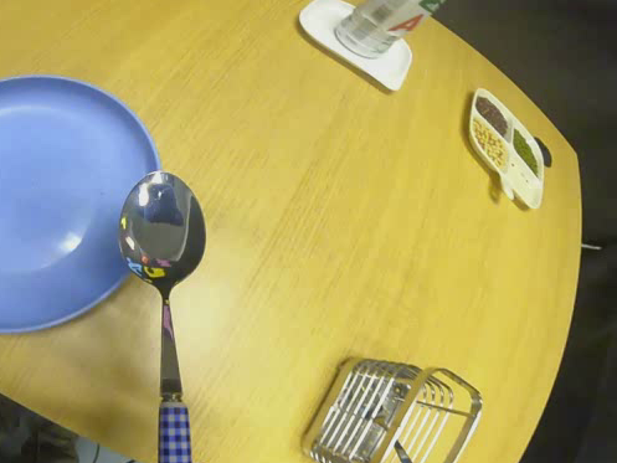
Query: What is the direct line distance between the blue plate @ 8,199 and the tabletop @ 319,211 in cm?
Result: 24.3 cm
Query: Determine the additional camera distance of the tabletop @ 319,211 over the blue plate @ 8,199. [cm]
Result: 11.5 cm
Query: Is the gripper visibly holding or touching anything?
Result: No gripper fingers or jaws can be clearly seen, so the photo does not show whether the gripper is holding or touching anything.
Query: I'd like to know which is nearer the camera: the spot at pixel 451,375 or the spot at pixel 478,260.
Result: The spot at pixel 451,375
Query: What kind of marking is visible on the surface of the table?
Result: The table has a wood-grain pattern of fine streaks.
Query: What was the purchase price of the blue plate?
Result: The price of the blue plate cannot be determined from the photo.
